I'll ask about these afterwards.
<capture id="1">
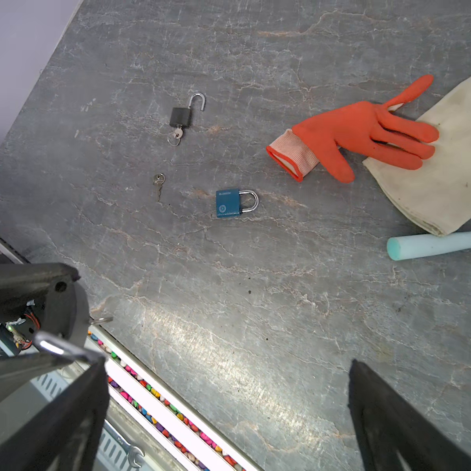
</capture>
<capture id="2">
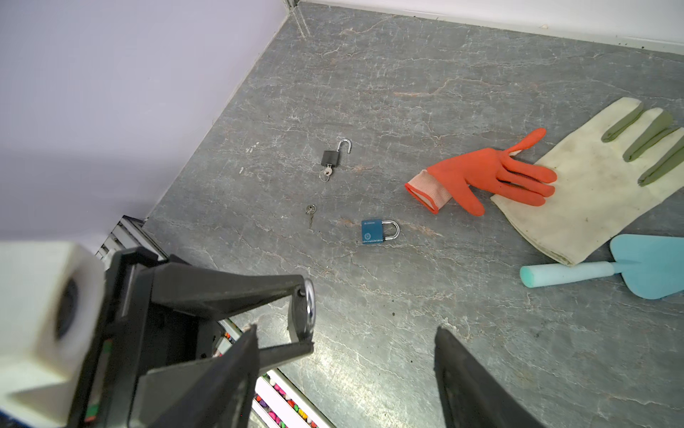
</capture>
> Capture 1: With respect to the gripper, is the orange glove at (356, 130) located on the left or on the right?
Right, no doubt.
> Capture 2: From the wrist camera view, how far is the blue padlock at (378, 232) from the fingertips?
Roughly 30.3 centimeters.
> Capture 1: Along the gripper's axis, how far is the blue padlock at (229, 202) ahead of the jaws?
Approx. 29.2 centimeters.
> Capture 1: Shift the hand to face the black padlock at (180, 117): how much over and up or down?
Adjust 7.1 centimeters left and 4.3 centimeters up.
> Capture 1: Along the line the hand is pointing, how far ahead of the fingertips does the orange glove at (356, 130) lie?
Around 28.9 centimeters forward.
